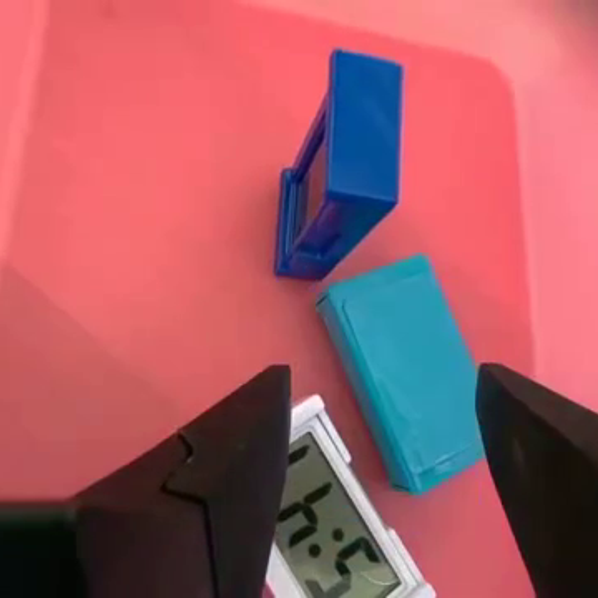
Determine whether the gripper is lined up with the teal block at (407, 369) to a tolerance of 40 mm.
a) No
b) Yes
b)
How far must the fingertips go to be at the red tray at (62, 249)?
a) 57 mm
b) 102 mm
b)
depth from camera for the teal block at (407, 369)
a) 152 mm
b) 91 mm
a)
